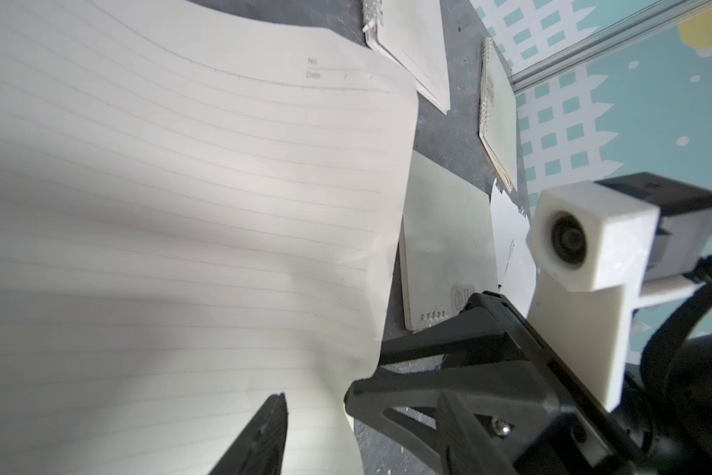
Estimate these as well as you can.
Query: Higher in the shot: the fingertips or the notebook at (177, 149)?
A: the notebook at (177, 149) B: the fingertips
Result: A: the notebook at (177, 149)
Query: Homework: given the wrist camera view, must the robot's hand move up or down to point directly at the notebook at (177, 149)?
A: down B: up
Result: B: up
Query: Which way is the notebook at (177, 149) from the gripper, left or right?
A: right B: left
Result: B: left
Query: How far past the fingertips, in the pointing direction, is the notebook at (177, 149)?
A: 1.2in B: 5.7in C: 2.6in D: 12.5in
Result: C: 2.6in
